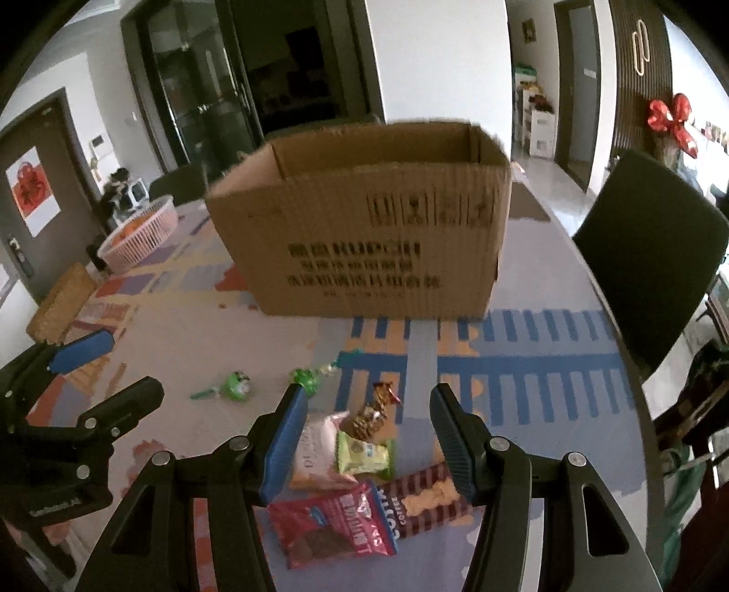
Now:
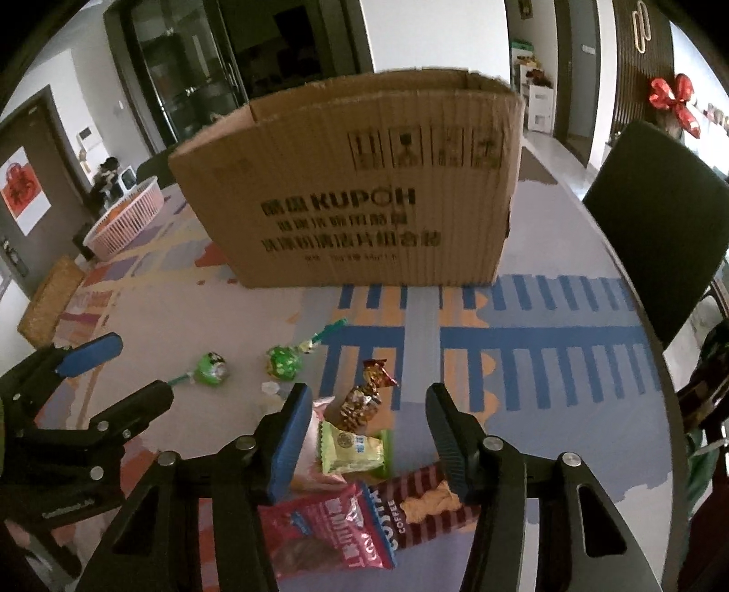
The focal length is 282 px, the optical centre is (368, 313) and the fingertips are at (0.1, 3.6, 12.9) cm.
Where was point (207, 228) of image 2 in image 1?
[235, 261]
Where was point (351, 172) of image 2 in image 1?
[368, 227]
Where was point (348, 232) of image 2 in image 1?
[363, 274]
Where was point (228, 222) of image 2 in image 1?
[257, 258]
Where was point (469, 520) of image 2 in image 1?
[458, 514]
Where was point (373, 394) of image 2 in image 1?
[381, 409]
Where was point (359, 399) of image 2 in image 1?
[369, 414]
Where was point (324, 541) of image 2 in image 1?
[338, 531]
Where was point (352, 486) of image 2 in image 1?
[362, 485]
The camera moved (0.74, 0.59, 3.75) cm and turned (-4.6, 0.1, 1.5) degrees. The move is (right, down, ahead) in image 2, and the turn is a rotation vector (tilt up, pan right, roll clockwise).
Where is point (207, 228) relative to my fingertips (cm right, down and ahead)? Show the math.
In image 1: (235, 261)
Lens distortion: too large to triangulate
Depth by eye ≈ 19.4 cm
Right of the camera ≈ -13.1 cm
Down from the camera ≈ -6.9 cm
Offset = (right, down, depth) − fingertips = (-13.1, -6.9, 19.4) − (0.1, 3.6, 12.9) = (-13.2, -10.5, 6.5) cm
Would the fingertips close on that exact spot? no
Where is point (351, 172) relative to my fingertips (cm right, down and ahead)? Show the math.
In image 1: (368, 227)
Lens distortion: too large to triangulate
Depth by eye ≈ 14.6 cm
Right of the camera ≈ -1.0 cm
Down from the camera ≈ -8.1 cm
Offset = (right, down, depth) − fingertips = (-1.0, -8.1, 14.6) − (0.1, 3.6, 12.9) = (-1.1, -11.7, 1.7) cm
Would the fingertips close on that exact spot? no
